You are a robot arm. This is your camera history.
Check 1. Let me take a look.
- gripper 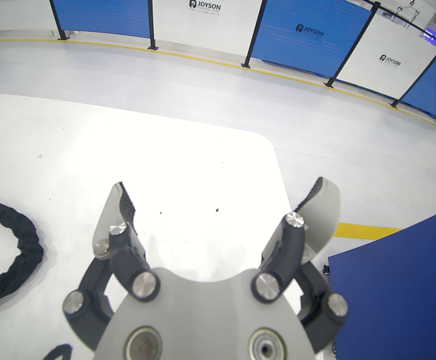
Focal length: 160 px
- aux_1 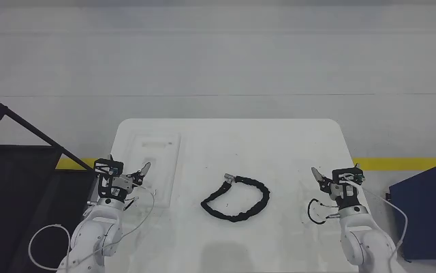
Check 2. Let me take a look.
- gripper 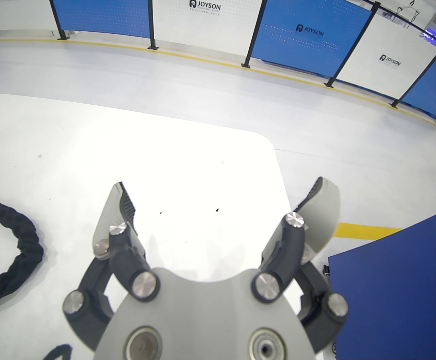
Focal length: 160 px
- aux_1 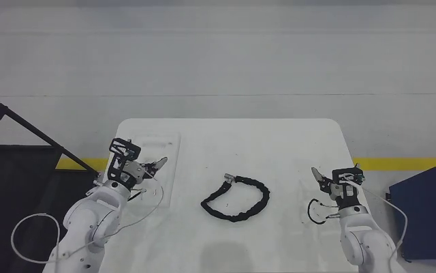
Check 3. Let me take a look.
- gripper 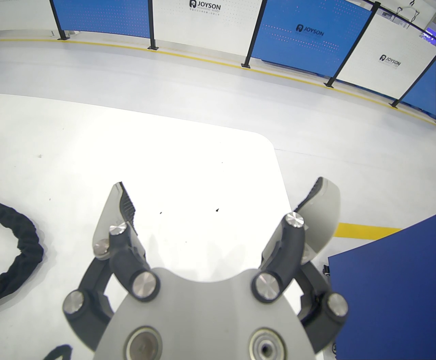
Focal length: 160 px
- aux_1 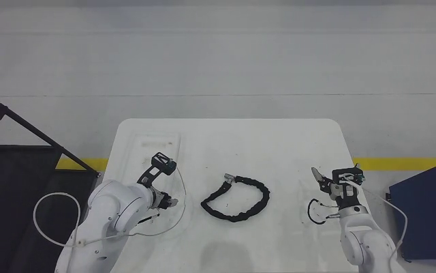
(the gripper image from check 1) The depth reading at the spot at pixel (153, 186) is 0.29 metres.
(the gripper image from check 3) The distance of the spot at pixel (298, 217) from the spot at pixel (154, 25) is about 3.10 metres.
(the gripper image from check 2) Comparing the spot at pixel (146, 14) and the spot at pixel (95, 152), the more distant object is the spot at pixel (146, 14).
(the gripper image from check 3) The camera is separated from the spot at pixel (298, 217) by 0.08 metres.
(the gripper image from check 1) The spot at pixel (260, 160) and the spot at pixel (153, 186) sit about 0.24 metres from each other.
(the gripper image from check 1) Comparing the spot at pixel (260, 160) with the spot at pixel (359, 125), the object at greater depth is the spot at pixel (359, 125).
